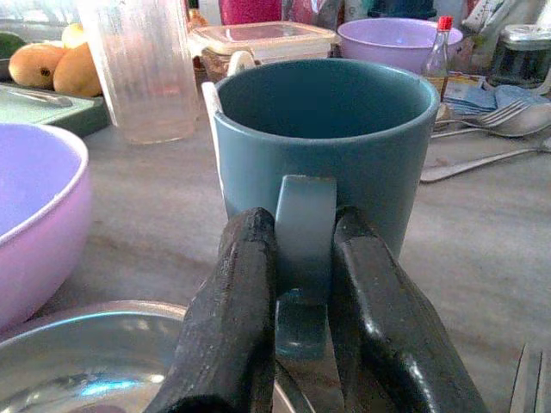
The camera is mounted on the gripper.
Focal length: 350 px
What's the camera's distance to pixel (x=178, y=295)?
Around 171mm.
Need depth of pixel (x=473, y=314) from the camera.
About 153mm.
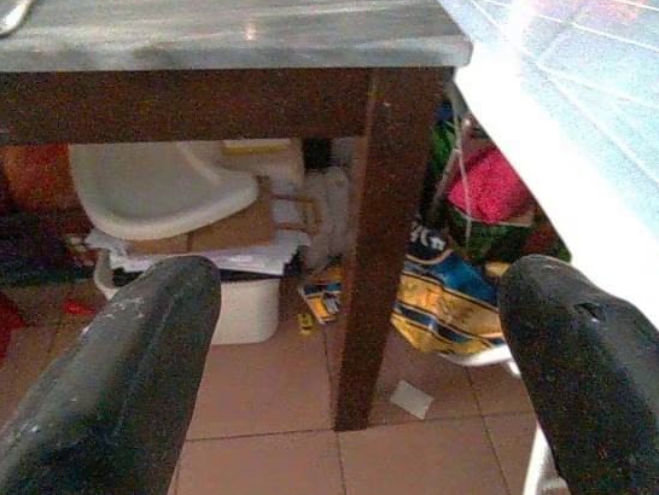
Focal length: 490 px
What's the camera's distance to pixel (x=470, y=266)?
Around 842mm.
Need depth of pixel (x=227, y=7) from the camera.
About 385mm.
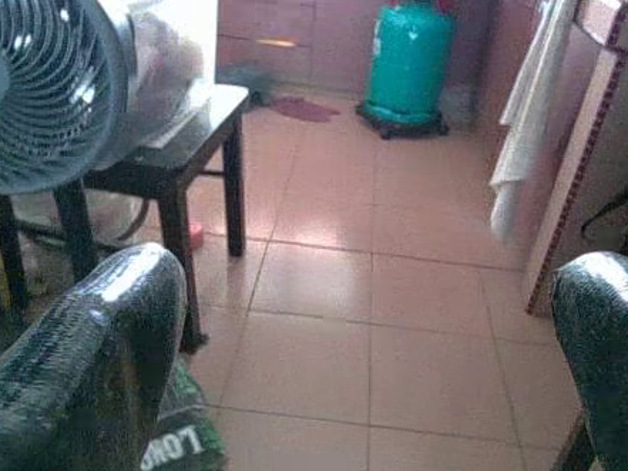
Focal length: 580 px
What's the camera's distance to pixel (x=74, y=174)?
Around 565mm.
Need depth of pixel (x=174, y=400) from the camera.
About 852mm.
